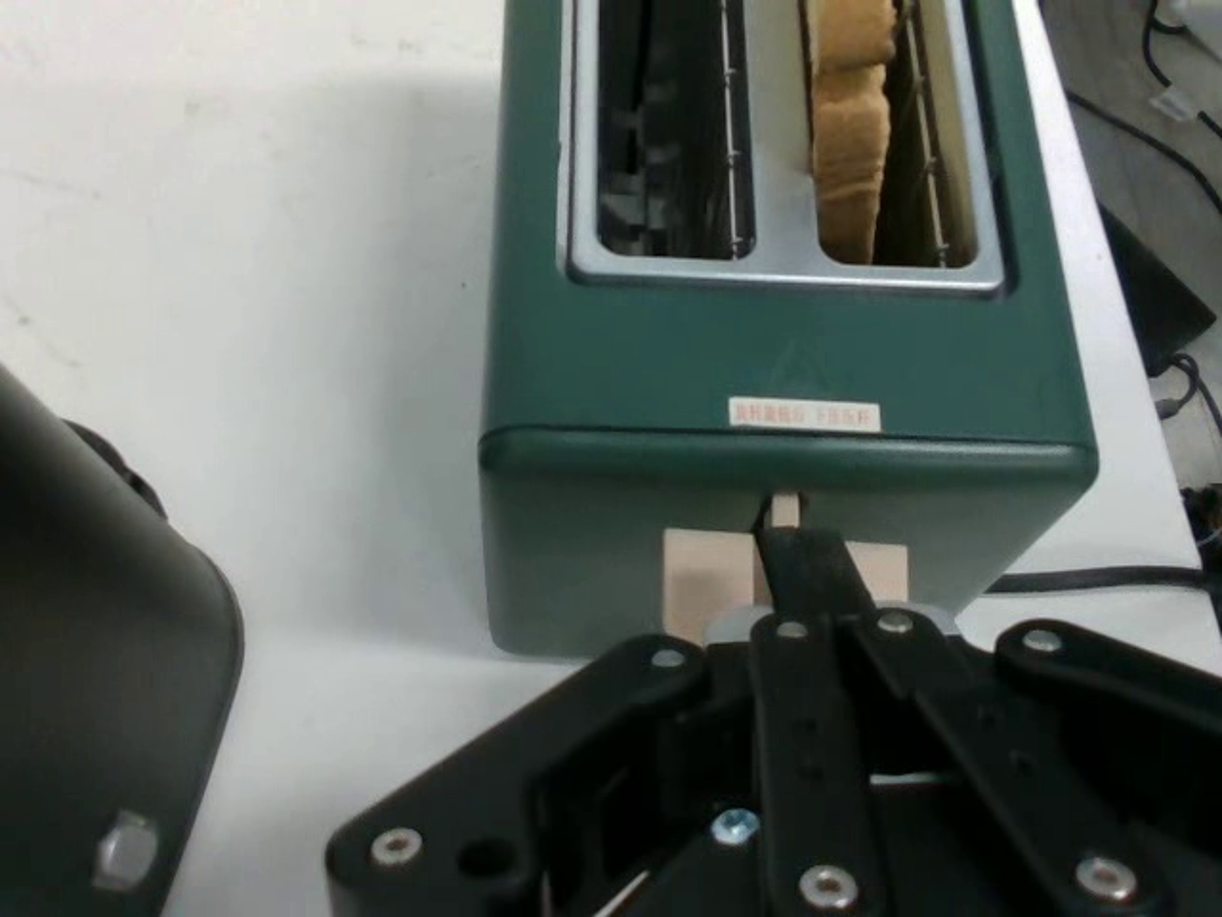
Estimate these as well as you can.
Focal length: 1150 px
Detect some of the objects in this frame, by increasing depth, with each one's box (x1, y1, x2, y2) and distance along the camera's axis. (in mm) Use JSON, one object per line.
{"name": "green toaster", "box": [479, 0, 1098, 655], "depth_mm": 232}
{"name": "bread slice", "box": [811, 65, 890, 264], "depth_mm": 243}

